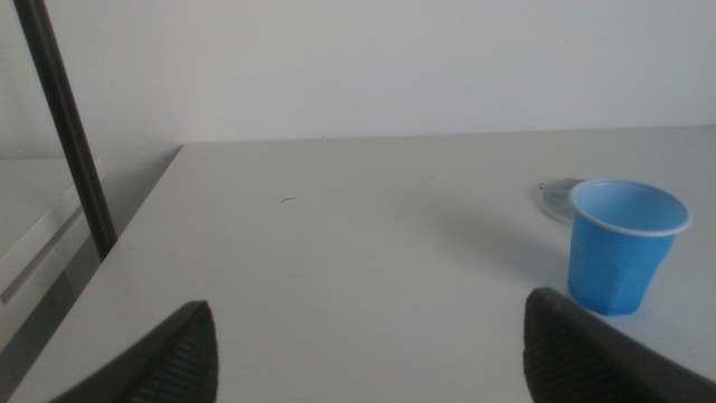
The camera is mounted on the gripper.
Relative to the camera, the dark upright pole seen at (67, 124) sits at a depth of 40.0 centimeters.
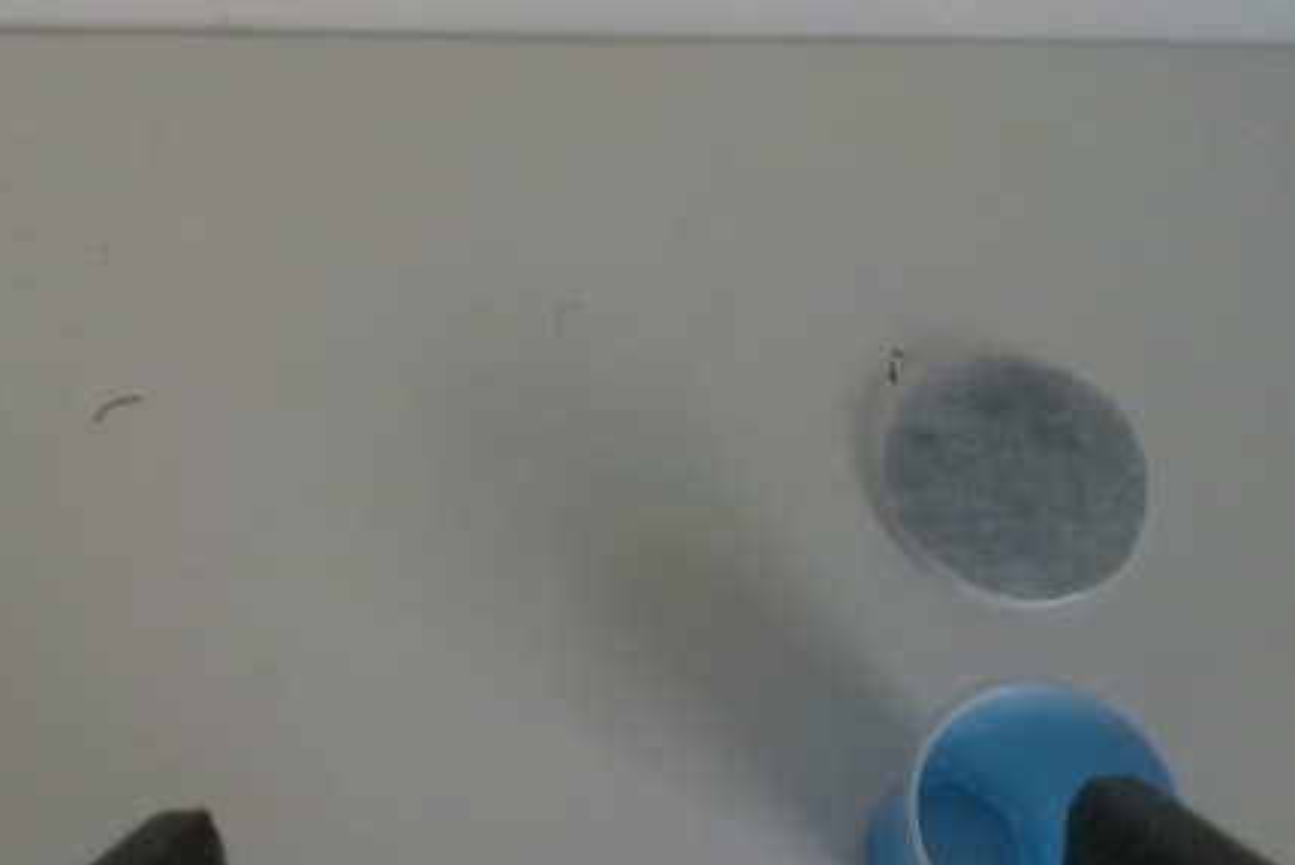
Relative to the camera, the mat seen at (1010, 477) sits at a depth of 45.8 centimeters.
